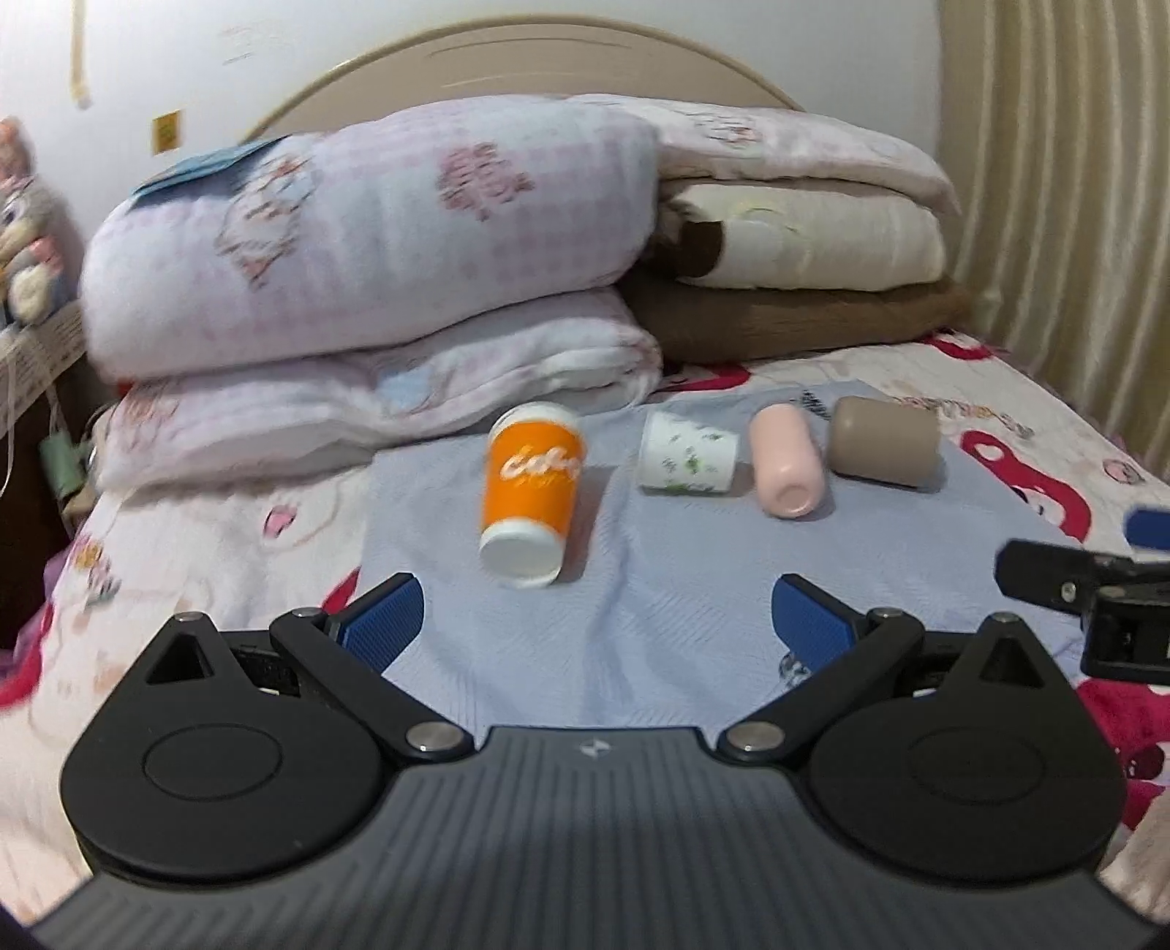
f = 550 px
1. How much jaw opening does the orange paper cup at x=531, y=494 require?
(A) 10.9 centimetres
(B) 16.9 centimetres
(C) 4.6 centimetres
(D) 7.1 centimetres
D
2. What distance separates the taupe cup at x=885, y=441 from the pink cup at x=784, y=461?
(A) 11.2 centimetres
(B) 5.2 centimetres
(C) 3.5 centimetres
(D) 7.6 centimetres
A
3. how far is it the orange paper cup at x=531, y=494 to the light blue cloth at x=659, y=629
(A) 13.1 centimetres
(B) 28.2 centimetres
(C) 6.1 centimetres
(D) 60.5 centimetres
A
